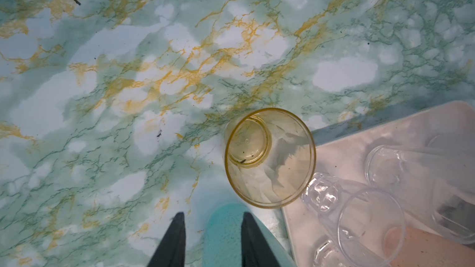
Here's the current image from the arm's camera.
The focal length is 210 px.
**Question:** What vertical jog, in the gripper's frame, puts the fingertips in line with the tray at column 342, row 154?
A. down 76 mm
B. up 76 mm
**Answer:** A

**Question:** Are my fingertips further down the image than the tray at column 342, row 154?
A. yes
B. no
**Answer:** A

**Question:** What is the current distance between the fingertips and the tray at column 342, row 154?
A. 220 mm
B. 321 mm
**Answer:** A

